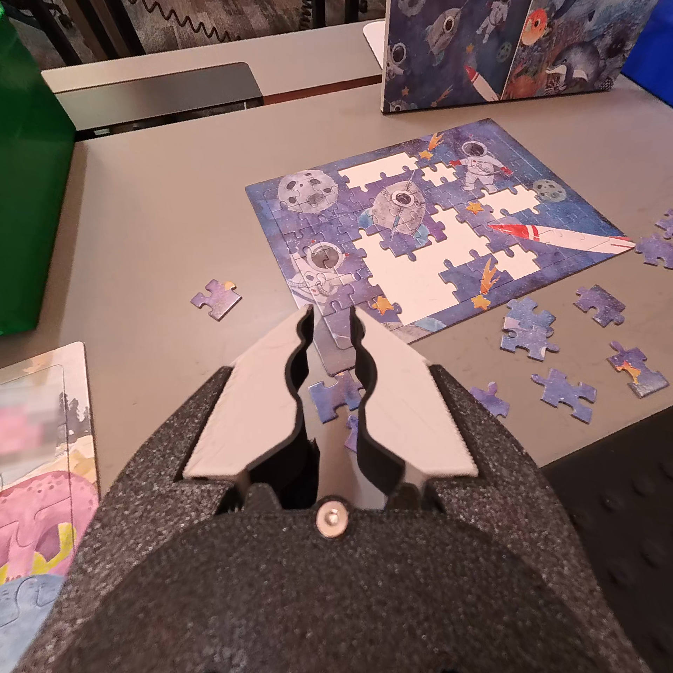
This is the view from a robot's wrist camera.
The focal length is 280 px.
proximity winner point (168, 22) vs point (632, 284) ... Point (632, 284).
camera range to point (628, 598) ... 0.132 meters.
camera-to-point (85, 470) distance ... 0.175 meters.
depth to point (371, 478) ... 0.077 meters.
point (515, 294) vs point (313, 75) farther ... Point (313, 75).
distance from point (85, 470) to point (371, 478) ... 0.196 meters.
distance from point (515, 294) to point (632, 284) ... 0.102 meters.
